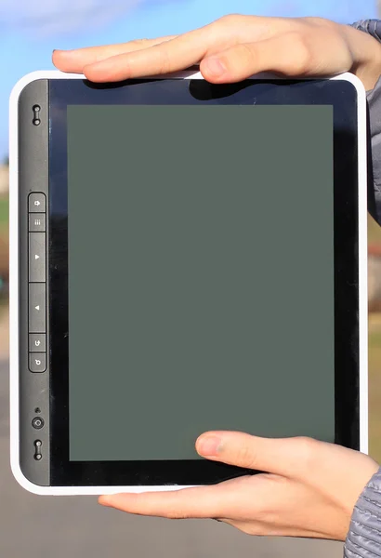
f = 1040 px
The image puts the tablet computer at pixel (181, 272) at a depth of twenty-three inches.
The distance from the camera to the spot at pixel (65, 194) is twenty-four inches.
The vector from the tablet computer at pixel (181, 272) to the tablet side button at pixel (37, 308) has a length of three inches.
